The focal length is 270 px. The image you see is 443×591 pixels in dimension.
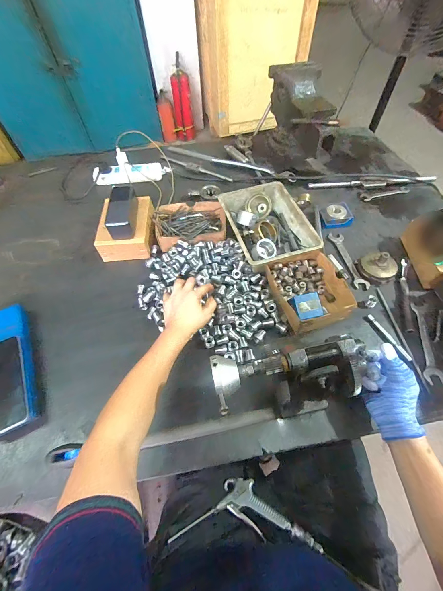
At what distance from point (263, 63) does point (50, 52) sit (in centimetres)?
128.1

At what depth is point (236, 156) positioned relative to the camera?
2.856 ft

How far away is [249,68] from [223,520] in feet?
7.360

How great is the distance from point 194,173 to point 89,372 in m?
0.654

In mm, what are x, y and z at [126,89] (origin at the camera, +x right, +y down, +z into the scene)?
(-676, -1461, 1878)

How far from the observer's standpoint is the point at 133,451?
0.994 ft

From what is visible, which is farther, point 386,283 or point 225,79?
point 225,79

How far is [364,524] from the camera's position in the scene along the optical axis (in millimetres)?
427

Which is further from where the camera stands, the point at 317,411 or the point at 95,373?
the point at 95,373

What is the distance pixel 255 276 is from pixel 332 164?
1.827ft

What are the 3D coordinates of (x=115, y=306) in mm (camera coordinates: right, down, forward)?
(-233, 23, 584)

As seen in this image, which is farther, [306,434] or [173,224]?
[173,224]

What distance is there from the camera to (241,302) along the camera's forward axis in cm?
56.4

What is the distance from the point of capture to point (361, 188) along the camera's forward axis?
0.782 metres

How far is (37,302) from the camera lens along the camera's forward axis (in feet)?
1.896

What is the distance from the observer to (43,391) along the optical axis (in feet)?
1.577

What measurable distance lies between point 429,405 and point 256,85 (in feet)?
6.873

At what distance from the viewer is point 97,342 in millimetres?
541

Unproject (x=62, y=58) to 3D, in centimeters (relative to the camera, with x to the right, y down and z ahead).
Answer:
(-96.5, -144.2, 161.4)

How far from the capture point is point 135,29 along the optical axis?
1.695 m

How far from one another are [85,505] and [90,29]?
2370mm

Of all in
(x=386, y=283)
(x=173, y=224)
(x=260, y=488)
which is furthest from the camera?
(x=173, y=224)

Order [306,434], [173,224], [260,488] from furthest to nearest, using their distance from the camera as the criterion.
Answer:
1. [173,224]
2. [260,488]
3. [306,434]
